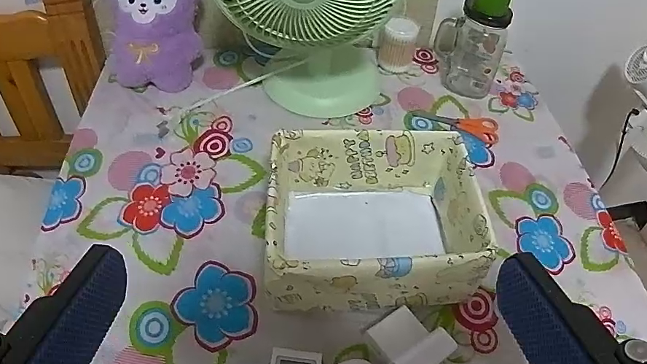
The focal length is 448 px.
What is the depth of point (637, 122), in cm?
72.0
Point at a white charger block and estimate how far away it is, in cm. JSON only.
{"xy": [409, 344], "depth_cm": 35.9}
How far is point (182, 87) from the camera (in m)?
0.642
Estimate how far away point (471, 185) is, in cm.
40.7
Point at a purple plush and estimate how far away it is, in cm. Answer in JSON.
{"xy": [157, 18], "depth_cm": 57.7}
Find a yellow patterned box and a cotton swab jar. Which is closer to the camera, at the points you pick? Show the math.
Yellow patterned box: at (376, 237), depth ≈ 46.3 cm
Cotton swab jar: at (397, 43), depth ≈ 65.8 cm
Comparison: 46.3 < 65.8
Closer to the camera: yellow patterned box
